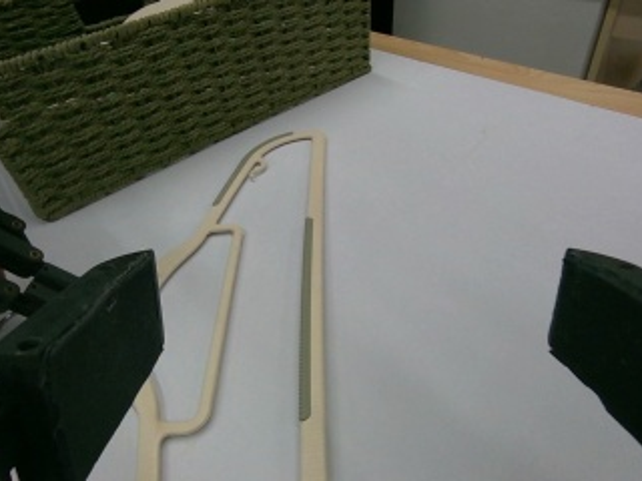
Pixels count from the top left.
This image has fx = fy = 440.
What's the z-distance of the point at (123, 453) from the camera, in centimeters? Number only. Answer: 20.3
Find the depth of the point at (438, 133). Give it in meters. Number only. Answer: 0.390
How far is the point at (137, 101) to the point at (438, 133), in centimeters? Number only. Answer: 25.8
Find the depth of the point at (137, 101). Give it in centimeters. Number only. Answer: 35.2
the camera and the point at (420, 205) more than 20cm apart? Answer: Yes.
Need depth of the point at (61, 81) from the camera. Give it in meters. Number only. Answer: 0.312
